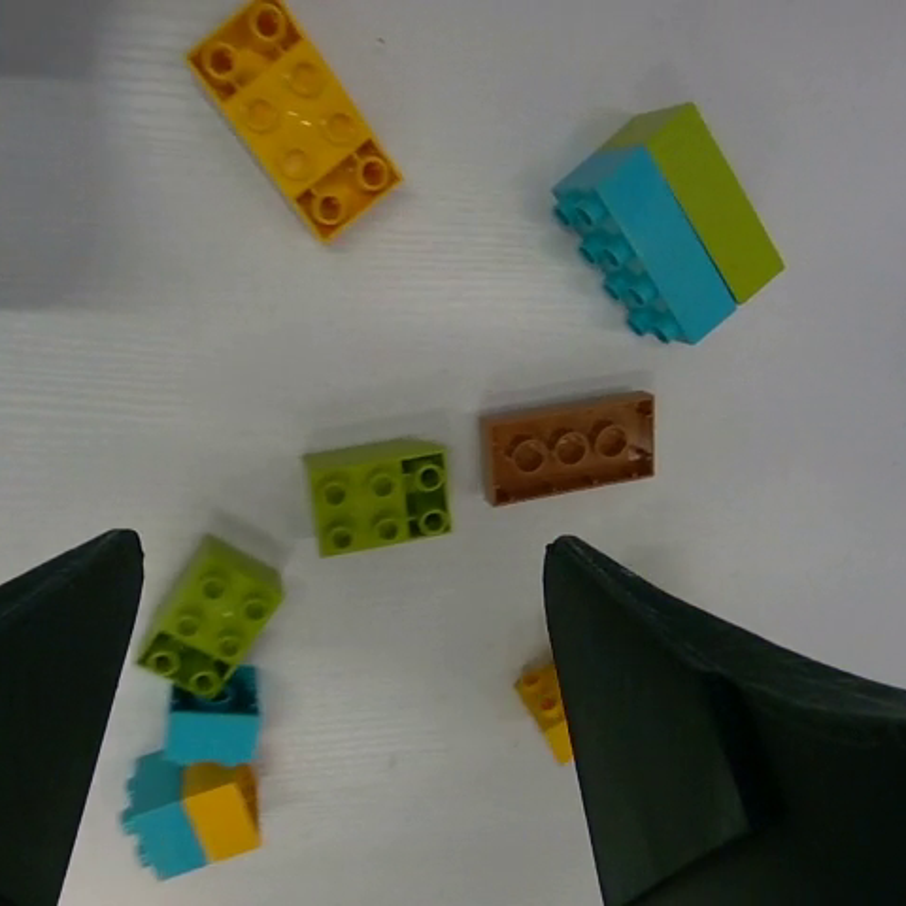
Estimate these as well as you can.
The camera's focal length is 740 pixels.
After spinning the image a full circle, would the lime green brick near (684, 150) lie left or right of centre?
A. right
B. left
A
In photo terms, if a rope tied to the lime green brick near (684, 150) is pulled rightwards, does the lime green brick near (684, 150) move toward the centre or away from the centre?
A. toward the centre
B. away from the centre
B
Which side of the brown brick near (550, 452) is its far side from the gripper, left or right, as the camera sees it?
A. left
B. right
B
